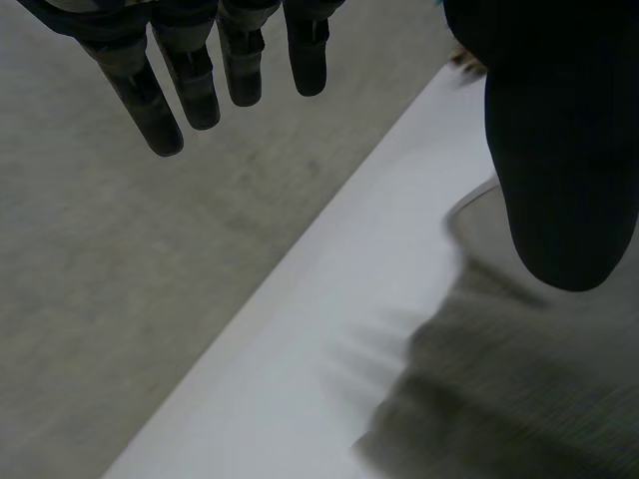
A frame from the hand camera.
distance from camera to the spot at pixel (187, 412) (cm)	54.1
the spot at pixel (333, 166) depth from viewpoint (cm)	78.5
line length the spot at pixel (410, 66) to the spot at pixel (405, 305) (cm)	69.9
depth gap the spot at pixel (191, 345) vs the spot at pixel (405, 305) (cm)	34.4
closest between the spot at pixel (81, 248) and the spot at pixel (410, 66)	spot at pixel (81, 248)
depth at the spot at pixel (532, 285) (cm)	24.5
